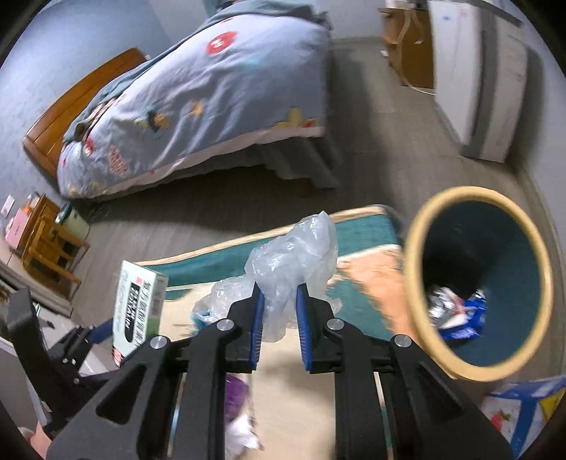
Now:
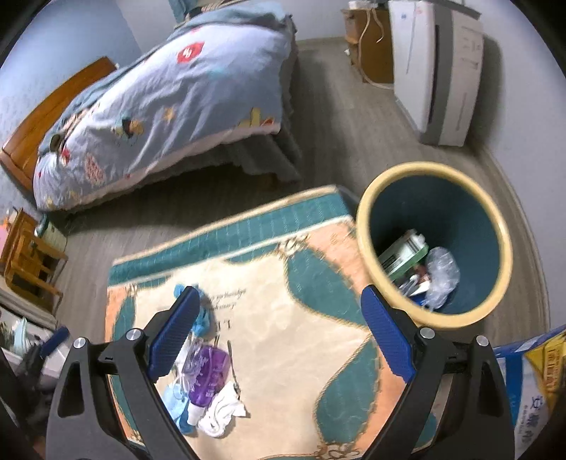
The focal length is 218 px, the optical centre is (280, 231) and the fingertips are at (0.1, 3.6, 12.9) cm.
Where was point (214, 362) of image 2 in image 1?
[230, 394]
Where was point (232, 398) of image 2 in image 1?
[245, 430]
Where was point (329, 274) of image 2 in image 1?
[370, 312]
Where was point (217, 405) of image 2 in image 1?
[230, 435]
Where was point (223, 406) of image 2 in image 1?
[234, 437]
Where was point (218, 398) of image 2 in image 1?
[231, 428]
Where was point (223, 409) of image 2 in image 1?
[234, 440]
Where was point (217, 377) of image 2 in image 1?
[233, 408]
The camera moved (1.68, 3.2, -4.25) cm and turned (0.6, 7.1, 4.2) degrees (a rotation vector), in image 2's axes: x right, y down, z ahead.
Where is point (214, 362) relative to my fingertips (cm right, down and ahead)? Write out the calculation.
In image 1: (230, 394)
Lens distortion: too large to triangulate
Estimated depth ~ 24.3 cm
Right of the camera ~ -8.7 cm
Down from the camera ~ 17.4 cm
From the fingertips = (right, down, depth) - fingertips = (-8.7, 17.4, 24.3) - (0.1, 3.6, 12.9) = (-8.8, 13.8, 11.4) cm
Between the fingers? no
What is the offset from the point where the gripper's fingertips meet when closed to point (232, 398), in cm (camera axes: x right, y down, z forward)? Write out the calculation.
In image 1: (245, 430)
Lens distortion: too large to triangulate
Estimated depth ~ 21.2 cm
Right of the camera ~ -6.0 cm
Down from the camera ~ 21.2 cm
From the fingertips = (right, down, depth) - fingertips = (-6.0, 21.2, 21.2) - (0.1, 3.6, 12.9) = (-6.1, 17.6, 8.3) cm
Between the fingers? no
